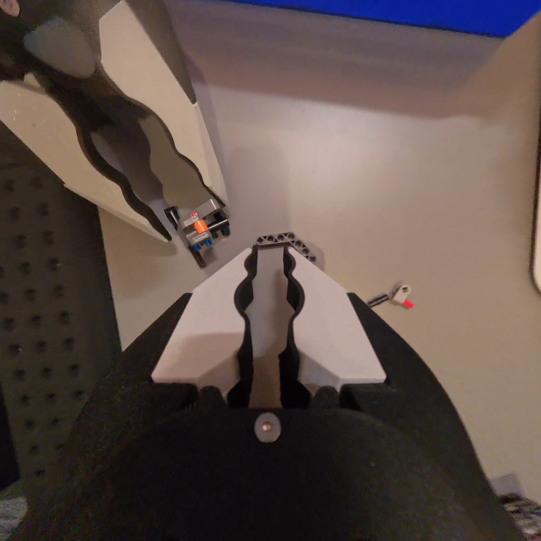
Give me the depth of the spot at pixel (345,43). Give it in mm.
approximately 171 mm
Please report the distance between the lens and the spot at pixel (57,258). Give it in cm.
approximately 17.9 cm
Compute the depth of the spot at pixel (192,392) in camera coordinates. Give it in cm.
approximately 6.2 cm
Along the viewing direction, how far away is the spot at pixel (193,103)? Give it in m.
approximately 0.120 m
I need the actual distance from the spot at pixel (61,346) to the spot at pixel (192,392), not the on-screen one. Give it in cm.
approximately 19.2 cm
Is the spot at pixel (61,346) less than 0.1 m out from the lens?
no
